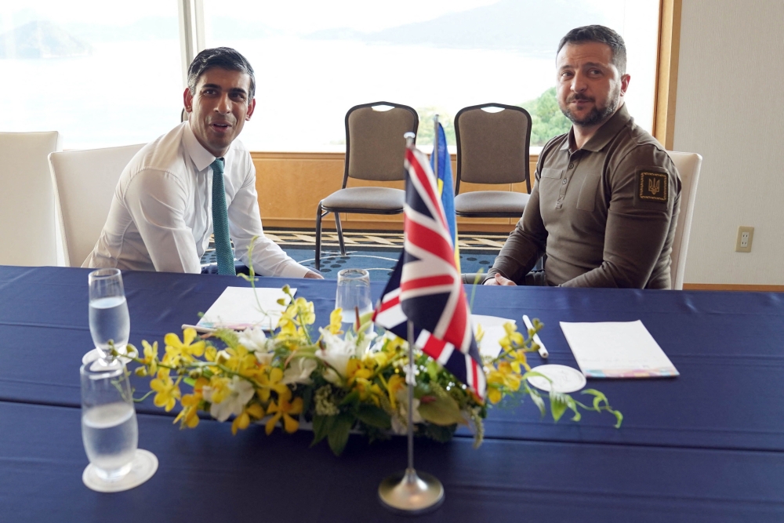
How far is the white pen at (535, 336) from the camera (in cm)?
137.4
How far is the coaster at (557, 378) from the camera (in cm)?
122.8
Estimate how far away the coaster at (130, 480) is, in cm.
95.1
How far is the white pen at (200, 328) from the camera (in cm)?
141.5
